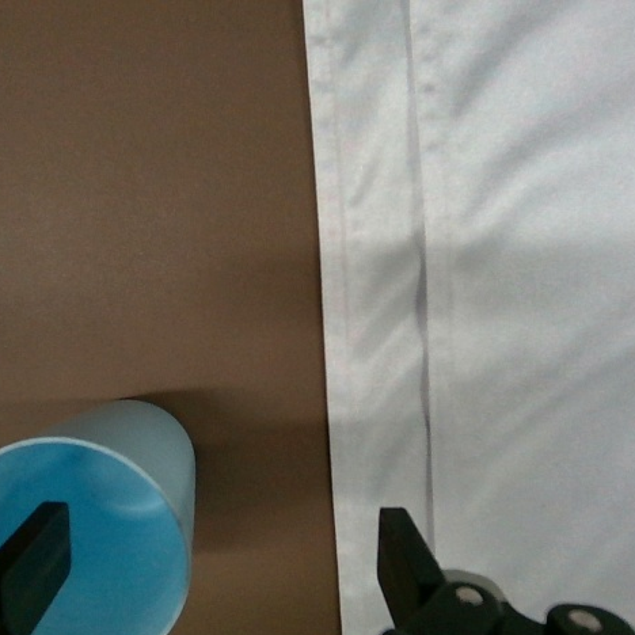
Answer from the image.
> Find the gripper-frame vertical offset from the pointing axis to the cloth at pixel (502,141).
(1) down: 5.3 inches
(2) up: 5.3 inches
2
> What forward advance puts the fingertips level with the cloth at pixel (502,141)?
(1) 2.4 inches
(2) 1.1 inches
1
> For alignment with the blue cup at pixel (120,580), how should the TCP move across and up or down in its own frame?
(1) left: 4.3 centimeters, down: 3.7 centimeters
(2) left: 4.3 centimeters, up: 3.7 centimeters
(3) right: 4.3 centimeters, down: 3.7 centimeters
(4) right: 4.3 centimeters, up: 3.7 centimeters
1
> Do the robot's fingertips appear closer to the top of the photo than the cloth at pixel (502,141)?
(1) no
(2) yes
1
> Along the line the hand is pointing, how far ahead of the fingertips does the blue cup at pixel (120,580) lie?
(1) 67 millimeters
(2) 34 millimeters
2
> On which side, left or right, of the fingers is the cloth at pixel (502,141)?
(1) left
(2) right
2
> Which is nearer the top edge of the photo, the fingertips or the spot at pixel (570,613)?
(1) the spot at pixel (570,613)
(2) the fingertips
2
